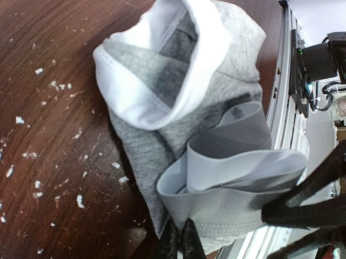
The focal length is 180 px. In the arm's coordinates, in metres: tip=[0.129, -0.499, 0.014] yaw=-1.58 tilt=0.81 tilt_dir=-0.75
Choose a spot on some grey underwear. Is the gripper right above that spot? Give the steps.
Grey underwear: pixel (216, 124)
Spot straight below the gripper: (173, 224)
Error right in the image ≈ 0.012 m
Error up in the image ≈ 0.057 m
Image right, in the arm's axes = (cos(yaw), sin(yaw)) = (cos(-1.58), sin(-1.58)) = (-0.009, -1.000)
Image up, in the arm's axes = (-sin(yaw), cos(yaw)) = (1.000, -0.009)
Move = error right · image right + error up · image up = 0.012 · (-0.009, -1.000) + 0.057 · (1.000, -0.009) = (0.057, -0.013) m
Target = tip + move = (0.129, -0.499) + (0.057, -0.013) = (0.186, -0.512) m
Distance to move = √(0.057² + (-0.013)²) = 0.058 m
Lined up (within 0.02 m)? 0.058 ≥ 0.02, so no
